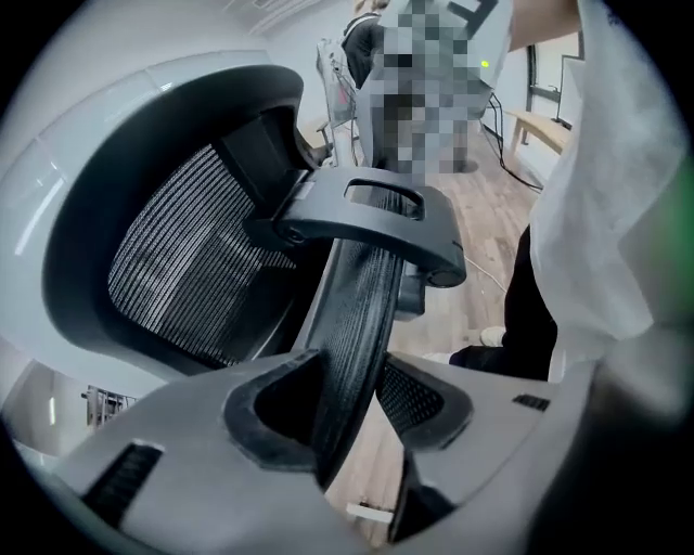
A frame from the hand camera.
(1) Depth reading at the spot at pixel 467,287? Reply in plain English.
Solution: That's 84.8 centimeters.
(2) Measure how far the spot at pixel 467,287 and the spot at pixel 437,343 are from each other. Reply in plain English.
Solution: Around 38.1 centimeters, point to point.
(3) Is the spot at pixel 428,318 in excess of 100 centimeters from the lens?
Solution: no
(4) Distance of the spot at pixel 478,315 from the lens? Reply in plain English.
Solution: I'd say 76.1 centimeters.
(5) Could you estimate how far the spot at pixel 474,267 is from the camera? Reply in plain English.
Solution: That's 88.8 centimeters.
